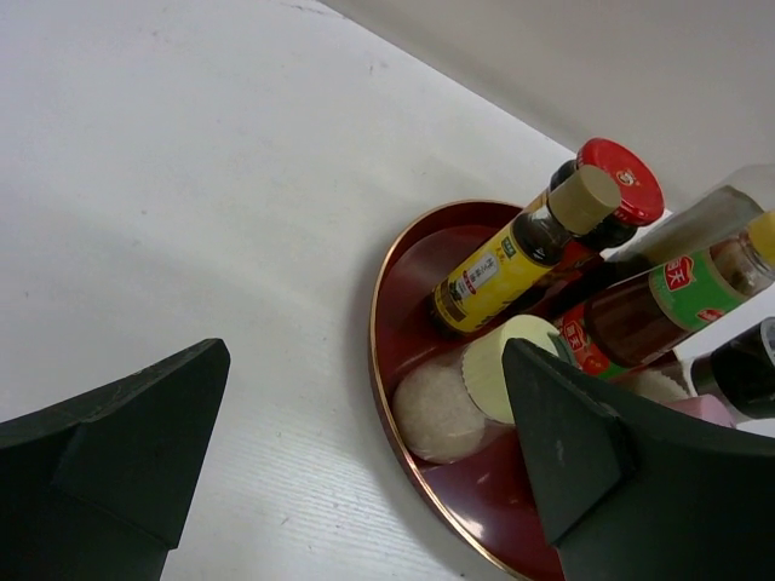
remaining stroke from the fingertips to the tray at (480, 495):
1.1 centimetres
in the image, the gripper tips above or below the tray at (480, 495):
above
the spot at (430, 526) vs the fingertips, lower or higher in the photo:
lower
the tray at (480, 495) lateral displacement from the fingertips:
6.9 centimetres right
